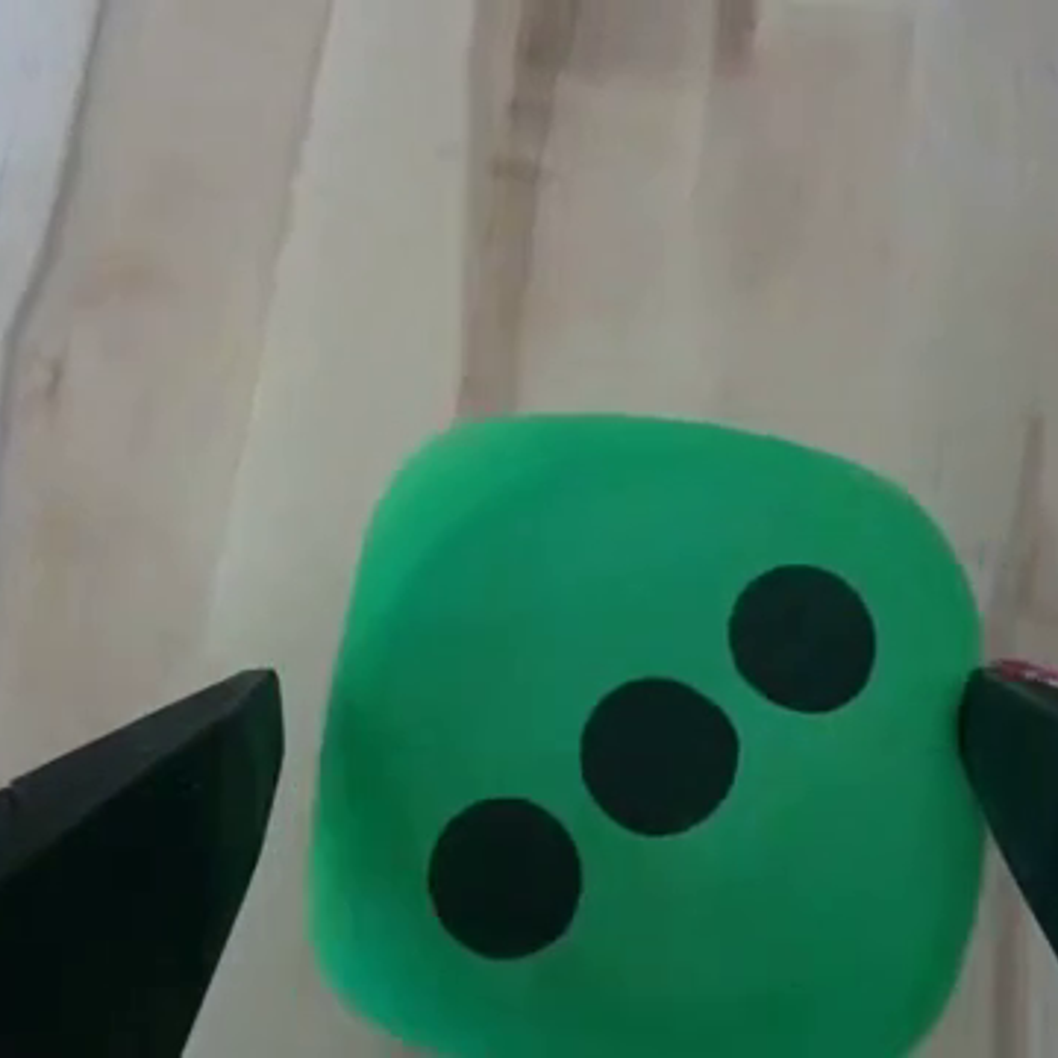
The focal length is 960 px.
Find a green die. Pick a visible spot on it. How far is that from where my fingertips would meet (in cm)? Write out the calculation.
Where the fingertips would meet: pixel (628, 703), depth ~ 11.0 cm
Green die: pixel (645, 856), depth ~ 10.5 cm
Forward = object depth - fingertip depth = 10.5 - 11.0 = -0.5 cm
Right of the fingertips ~ 0.1 cm
Down from the fingertips ~ 1.6 cm
Distance = sqrt(forward**2 + right**2 + down**2) = sqrt((-0.5)**2 + 0.1**2 + 1.6**2) = 1.7 cm
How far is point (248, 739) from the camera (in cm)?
9.6
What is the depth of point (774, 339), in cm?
19.8
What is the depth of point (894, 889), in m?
0.105
